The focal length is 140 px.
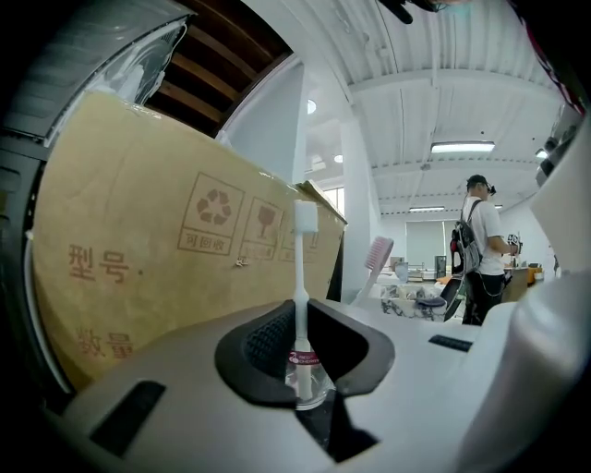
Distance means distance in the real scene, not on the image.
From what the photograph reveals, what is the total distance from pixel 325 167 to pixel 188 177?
3.801m

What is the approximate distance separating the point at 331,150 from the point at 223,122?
2334 mm

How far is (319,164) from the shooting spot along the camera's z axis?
332.2 cm

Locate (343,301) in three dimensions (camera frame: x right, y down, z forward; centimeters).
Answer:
(44.3, 63.7, 121.1)

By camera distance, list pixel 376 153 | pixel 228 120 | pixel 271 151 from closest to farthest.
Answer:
pixel 271 151, pixel 228 120, pixel 376 153

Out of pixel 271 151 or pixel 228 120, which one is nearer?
pixel 271 151

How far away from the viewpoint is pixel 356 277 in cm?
117.3

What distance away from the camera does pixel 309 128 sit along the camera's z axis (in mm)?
2249

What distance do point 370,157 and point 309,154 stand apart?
138.2cm

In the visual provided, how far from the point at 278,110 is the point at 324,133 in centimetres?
195.9

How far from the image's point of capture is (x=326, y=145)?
2638 mm

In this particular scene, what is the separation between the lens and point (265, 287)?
19.5 cm

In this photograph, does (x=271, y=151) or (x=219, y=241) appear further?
(x=271, y=151)

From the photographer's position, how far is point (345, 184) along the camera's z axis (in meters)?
1.340

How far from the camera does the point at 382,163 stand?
8.106 ft

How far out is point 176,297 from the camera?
10.6 centimetres

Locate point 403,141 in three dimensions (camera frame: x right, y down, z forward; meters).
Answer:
(1.781, -1.564, 1.749)

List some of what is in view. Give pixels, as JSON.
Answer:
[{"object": "pink toothbrush", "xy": [376, 254]}, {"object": "white toothbrush", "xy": [301, 277]}]
